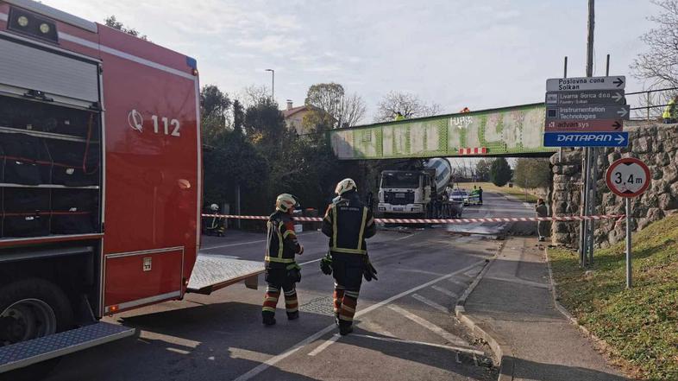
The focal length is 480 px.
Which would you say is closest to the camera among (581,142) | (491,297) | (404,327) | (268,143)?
(404,327)

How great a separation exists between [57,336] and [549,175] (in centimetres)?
1876

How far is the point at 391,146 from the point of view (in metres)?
25.4

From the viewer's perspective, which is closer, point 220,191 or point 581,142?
point 581,142

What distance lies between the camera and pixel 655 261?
872 cm

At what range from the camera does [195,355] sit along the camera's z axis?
5277 mm

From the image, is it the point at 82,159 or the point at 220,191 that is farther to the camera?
the point at 220,191

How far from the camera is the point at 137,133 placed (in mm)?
5234

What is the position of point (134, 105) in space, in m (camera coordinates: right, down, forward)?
(-2.24, -0.92, 5.19)

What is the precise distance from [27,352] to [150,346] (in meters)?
1.71

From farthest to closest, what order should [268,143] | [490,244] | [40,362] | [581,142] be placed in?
[268,143] → [490,244] → [581,142] → [40,362]

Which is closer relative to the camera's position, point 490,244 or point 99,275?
point 99,275

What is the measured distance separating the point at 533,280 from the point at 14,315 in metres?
9.63

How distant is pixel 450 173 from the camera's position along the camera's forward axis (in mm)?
35281

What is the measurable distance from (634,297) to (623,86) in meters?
5.56

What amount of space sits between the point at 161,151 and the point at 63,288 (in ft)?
5.86

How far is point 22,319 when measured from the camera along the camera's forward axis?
4.41 m

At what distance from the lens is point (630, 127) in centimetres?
1477

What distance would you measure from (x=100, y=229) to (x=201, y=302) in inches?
128

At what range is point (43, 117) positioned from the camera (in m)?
4.41

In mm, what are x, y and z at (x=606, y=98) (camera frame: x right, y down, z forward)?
(5946, -2049, 10555)

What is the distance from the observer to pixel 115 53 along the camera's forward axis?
16.4ft

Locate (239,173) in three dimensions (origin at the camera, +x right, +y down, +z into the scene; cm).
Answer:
(-434, -75, 2070)
